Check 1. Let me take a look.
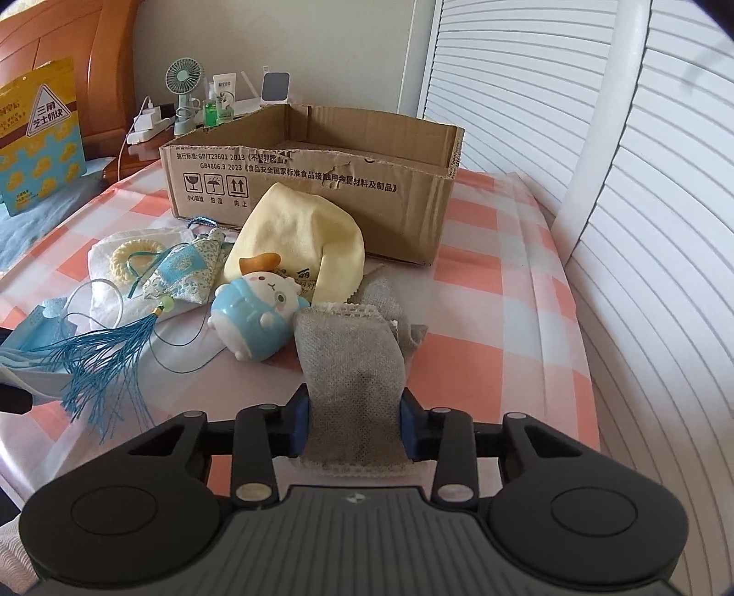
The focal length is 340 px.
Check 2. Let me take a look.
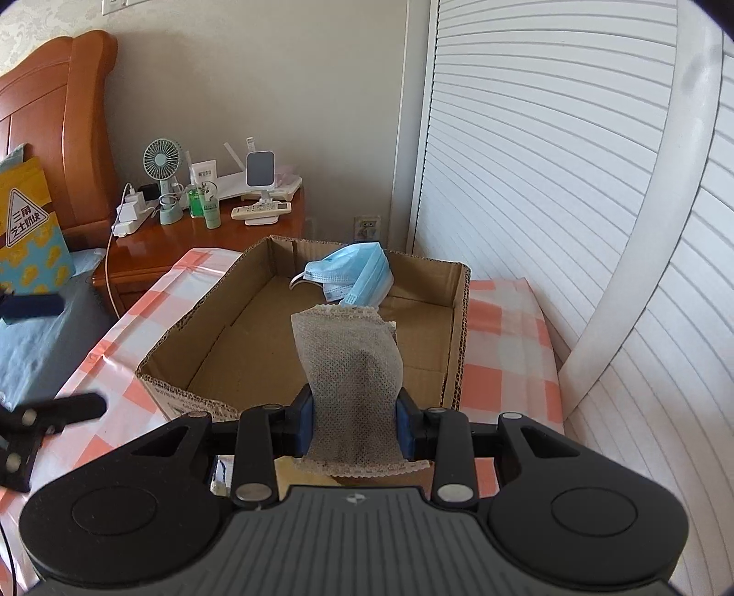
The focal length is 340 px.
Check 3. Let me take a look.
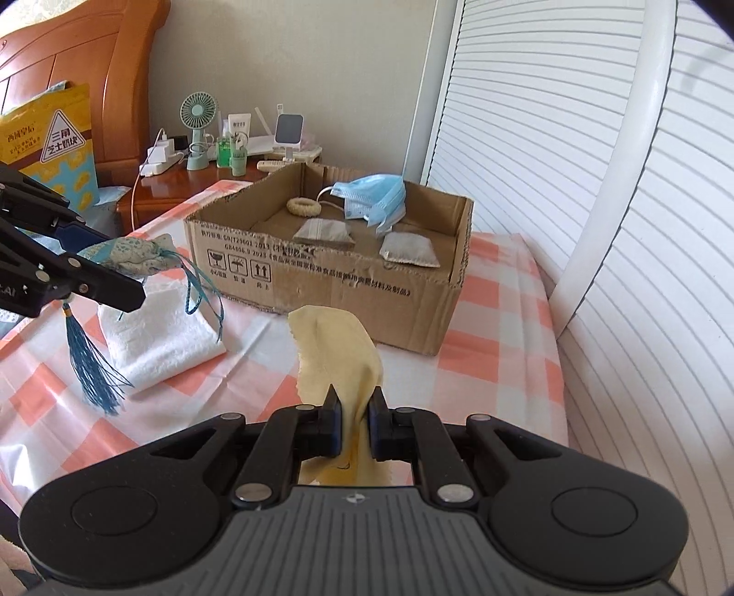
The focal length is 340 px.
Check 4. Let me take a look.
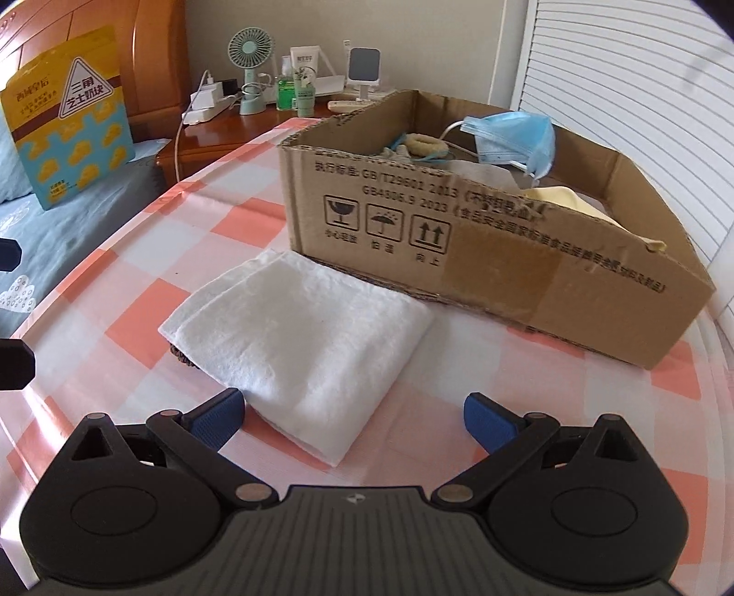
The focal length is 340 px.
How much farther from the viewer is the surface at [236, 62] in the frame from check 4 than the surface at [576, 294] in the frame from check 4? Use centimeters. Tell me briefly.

Depth difference is 41.8 cm.

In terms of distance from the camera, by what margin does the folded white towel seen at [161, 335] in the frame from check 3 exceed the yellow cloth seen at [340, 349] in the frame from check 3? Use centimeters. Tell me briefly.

It's 13.2 cm deeper.

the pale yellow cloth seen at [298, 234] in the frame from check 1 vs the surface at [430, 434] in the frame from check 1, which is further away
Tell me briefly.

My answer is the pale yellow cloth seen at [298, 234] in the frame from check 1.

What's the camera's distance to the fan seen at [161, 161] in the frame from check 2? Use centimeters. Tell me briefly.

Looks like 65.4 cm.

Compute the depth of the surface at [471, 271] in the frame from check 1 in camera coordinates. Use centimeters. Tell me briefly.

26.6 cm.

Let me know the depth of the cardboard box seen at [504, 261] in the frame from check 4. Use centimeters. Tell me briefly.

It's roughly 15.7 cm from the lens.

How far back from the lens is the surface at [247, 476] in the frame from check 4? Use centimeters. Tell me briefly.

6.1 cm or so.

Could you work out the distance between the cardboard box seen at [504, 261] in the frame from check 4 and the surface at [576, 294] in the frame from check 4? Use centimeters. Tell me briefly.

That's roughly 4.3 cm.

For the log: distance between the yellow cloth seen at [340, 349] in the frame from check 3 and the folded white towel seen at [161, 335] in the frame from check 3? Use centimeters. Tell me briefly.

Approximately 20.7 cm.

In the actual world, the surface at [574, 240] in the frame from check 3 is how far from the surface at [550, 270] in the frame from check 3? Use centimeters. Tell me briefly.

approx 6.8 cm

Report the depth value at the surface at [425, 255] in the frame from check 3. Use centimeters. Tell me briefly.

It's roughly 36.6 cm from the lens.

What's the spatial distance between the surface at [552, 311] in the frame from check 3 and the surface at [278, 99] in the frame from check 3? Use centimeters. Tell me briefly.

Close to 93.4 cm.

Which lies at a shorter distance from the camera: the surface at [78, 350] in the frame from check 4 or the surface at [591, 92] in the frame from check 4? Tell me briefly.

I'd say the surface at [78, 350] in the frame from check 4.

